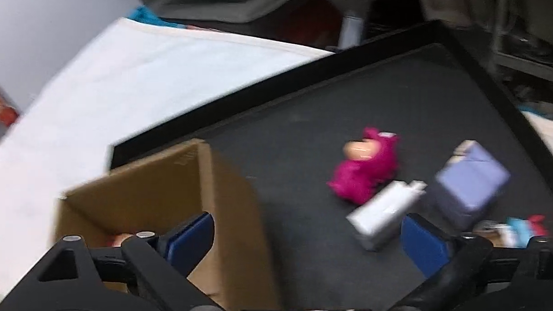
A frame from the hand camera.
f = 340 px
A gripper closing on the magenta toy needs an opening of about four centimetres.
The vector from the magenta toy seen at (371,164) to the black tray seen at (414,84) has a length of twelve centimetres.
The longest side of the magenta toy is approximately six centimetres.
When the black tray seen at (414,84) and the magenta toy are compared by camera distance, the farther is the black tray.
